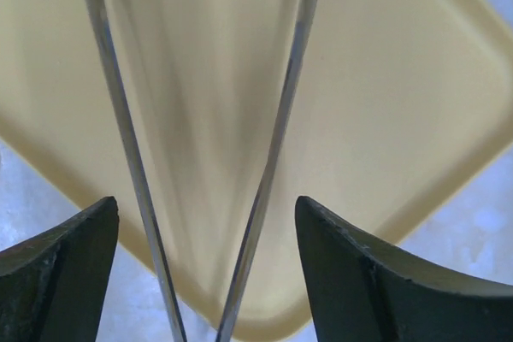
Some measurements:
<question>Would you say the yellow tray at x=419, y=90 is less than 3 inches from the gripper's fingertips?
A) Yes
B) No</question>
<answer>B</answer>
